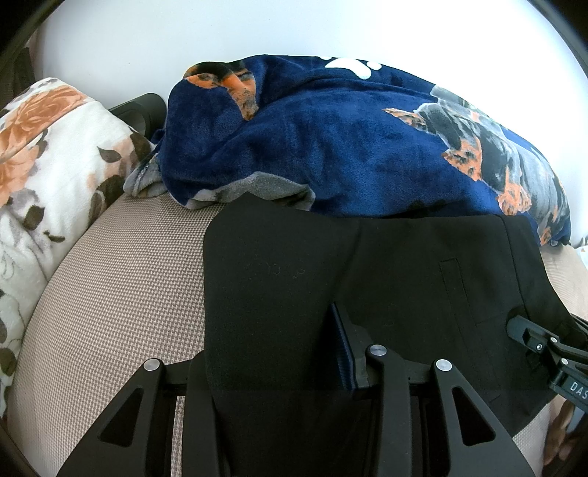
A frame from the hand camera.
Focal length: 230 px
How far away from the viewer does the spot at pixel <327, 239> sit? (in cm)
Around 15.3 cm
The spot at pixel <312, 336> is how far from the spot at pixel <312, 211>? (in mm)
Around 135 mm
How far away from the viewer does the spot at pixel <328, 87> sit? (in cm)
Around 20.9 cm
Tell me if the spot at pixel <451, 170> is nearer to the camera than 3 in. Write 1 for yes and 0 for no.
0
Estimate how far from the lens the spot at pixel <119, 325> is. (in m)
Around 0.122 m
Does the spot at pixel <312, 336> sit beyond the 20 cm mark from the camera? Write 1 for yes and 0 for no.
0
